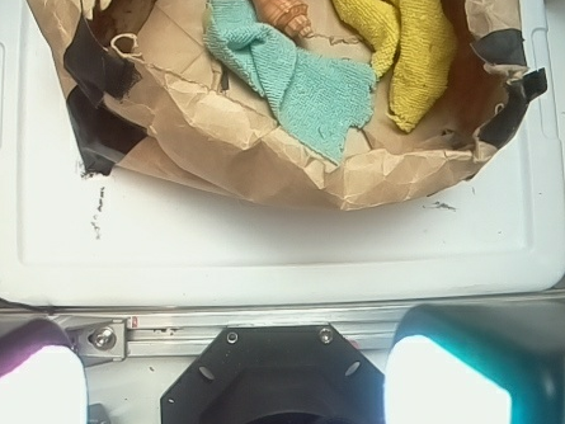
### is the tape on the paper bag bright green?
no, it's black

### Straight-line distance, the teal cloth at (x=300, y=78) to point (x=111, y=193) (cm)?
16.3

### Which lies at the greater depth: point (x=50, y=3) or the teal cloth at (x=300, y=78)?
teal cloth at (x=300, y=78)

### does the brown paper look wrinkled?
yes, the brown paper is clearly wrinkled.

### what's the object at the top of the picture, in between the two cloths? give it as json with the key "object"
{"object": "shell"}

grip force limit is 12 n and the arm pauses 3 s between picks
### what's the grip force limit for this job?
the grip force limit is 12 n.

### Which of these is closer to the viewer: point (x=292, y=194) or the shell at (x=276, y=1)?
point (x=292, y=194)

